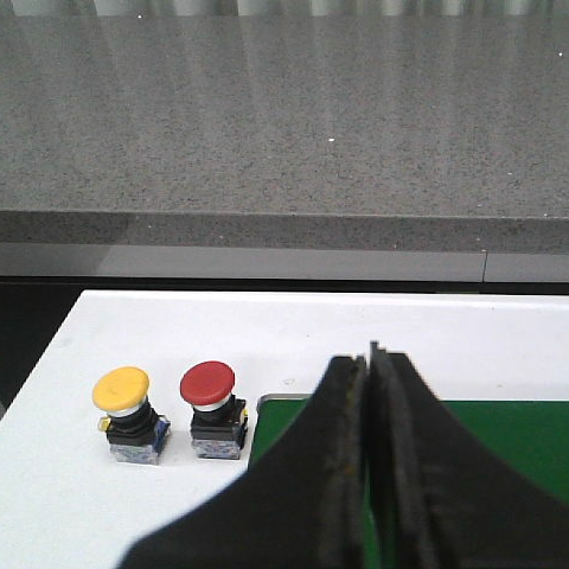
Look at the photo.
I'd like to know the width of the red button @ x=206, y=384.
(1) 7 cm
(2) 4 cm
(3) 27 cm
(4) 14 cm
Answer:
2
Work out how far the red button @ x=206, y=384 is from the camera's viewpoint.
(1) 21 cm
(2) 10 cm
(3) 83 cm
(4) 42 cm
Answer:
4
